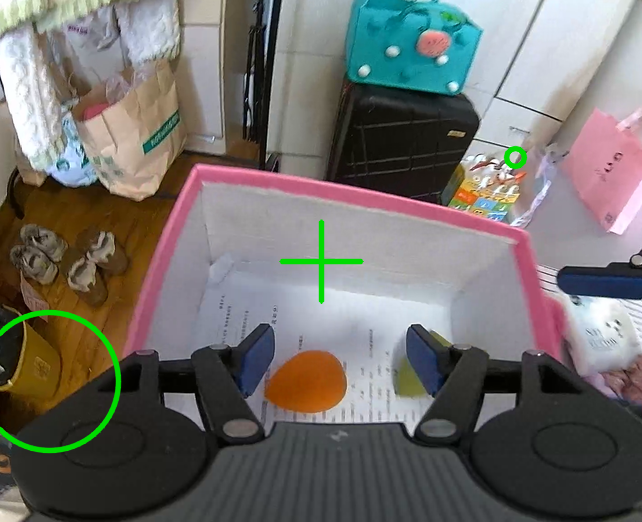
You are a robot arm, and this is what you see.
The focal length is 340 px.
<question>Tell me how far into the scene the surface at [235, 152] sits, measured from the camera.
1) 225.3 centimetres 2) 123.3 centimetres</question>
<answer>2) 123.3 centimetres</answer>
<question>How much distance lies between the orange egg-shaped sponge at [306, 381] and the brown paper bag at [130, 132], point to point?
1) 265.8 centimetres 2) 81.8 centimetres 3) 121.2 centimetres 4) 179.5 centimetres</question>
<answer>2) 81.8 centimetres</answer>
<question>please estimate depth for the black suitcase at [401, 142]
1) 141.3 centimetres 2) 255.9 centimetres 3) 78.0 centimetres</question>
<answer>3) 78.0 centimetres</answer>
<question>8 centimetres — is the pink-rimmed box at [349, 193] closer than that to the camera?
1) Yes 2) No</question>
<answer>2) No</answer>
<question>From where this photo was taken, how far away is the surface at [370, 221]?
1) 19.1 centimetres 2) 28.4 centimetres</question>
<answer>1) 19.1 centimetres</answer>
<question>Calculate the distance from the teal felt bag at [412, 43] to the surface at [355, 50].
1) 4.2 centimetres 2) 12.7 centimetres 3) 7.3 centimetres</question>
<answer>2) 12.7 centimetres</answer>
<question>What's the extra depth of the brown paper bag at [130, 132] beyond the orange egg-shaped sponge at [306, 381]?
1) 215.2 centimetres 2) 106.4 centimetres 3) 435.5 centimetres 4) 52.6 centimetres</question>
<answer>4) 52.6 centimetres</answer>
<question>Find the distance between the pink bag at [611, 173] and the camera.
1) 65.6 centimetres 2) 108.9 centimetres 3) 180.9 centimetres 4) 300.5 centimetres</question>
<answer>1) 65.6 centimetres</answer>
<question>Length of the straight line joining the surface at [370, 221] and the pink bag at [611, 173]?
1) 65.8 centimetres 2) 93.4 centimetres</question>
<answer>2) 93.4 centimetres</answer>
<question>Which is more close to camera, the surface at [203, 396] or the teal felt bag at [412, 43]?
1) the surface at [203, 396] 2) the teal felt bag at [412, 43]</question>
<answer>1) the surface at [203, 396]</answer>
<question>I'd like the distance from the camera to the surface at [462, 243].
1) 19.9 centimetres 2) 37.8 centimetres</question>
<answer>1) 19.9 centimetres</answer>
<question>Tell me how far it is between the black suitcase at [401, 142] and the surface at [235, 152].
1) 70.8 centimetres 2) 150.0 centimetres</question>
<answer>1) 70.8 centimetres</answer>
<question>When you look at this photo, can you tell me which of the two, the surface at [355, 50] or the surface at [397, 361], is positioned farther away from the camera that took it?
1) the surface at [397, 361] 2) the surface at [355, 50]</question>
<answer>2) the surface at [355, 50]</answer>
